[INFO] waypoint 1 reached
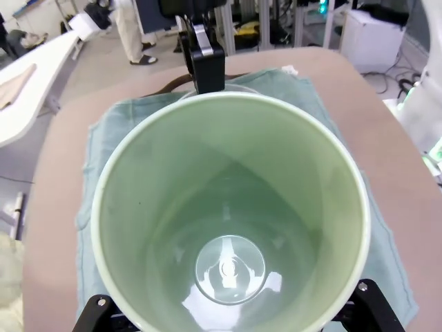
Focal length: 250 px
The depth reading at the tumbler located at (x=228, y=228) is 0.6 ft.
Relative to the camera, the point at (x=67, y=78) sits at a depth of 7.2 ft.
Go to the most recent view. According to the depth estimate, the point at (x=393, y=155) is 1.0 ft from the camera.
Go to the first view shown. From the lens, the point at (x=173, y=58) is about 6.8 ft away.
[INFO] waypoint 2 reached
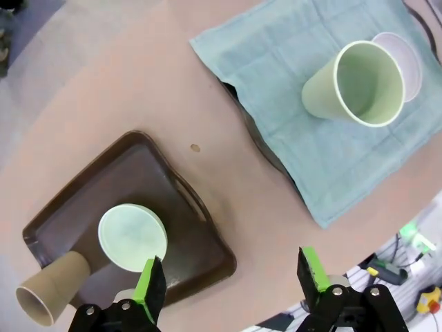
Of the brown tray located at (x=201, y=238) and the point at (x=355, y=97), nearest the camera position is the point at (x=355, y=97).
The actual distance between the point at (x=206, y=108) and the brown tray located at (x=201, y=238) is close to 0.7 ft.
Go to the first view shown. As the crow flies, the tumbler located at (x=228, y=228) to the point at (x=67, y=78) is 9.2 ft.
